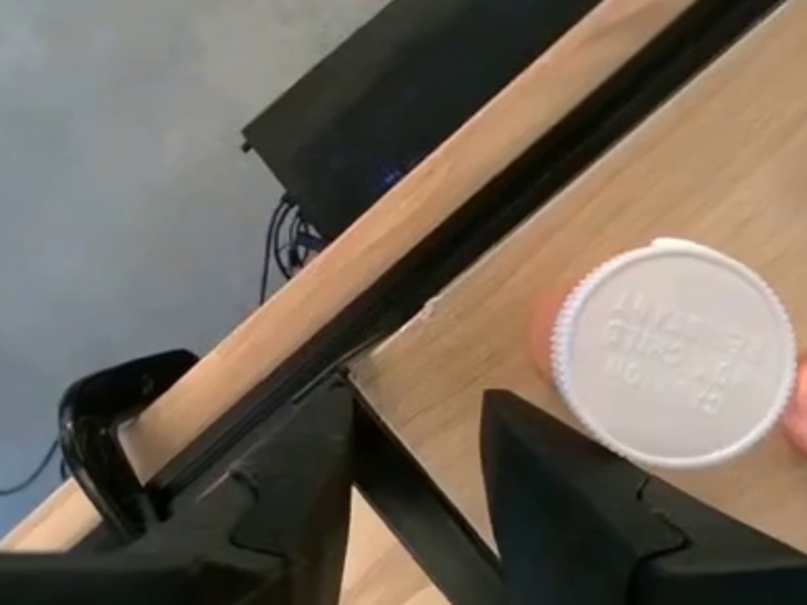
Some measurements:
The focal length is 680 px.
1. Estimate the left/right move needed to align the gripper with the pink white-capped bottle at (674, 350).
Approximately 3.1 cm right.
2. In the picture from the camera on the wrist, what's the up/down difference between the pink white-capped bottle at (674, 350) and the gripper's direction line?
A correction of 1.9 cm up.
